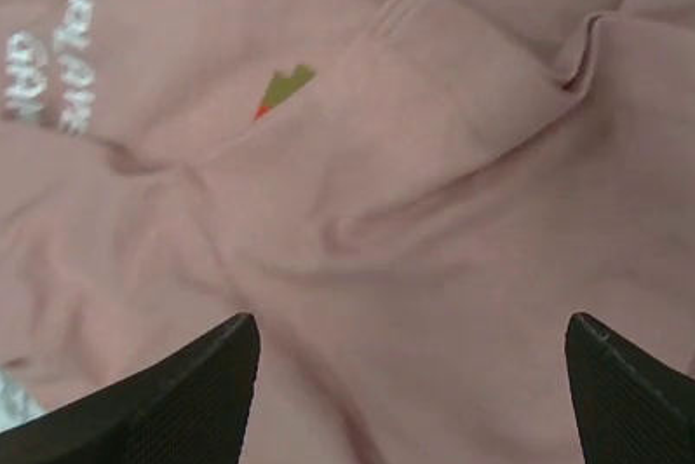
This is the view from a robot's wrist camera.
Side of the pink cloth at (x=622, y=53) with respect to the end effector: left or right? Return JSON.

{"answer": "right"}

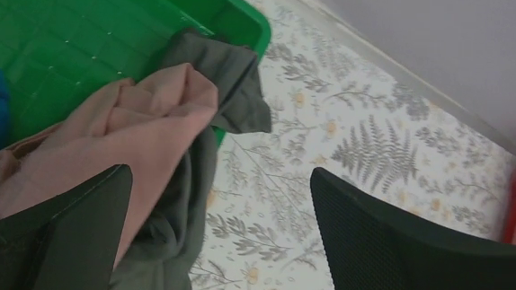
Side of the pink cloth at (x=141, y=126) with respect to the end effector: left or right? Return JSON.

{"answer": "left"}

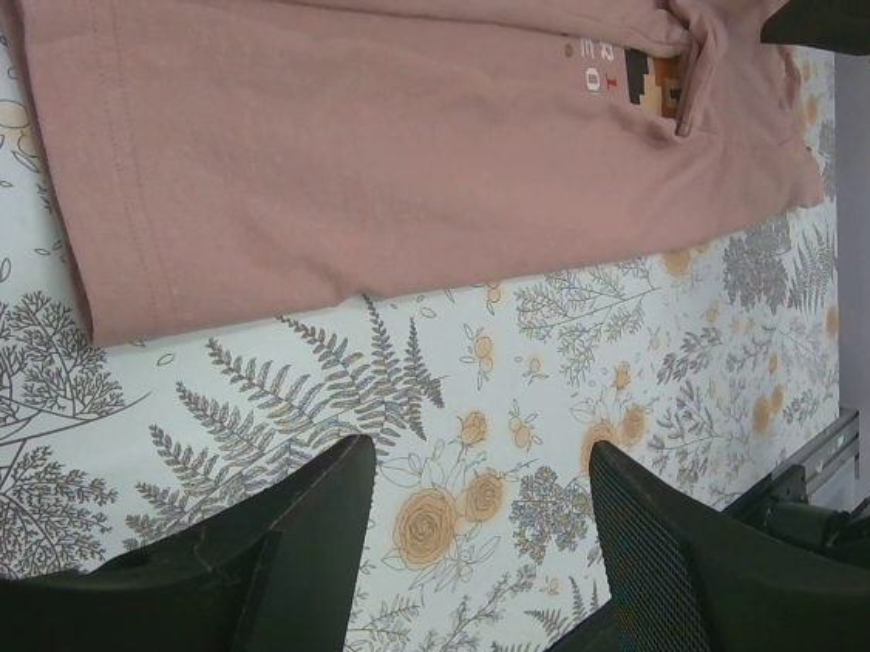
Side of the pink cloth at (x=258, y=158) with respect to the end effector: left or right? Return JSON.

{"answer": "left"}

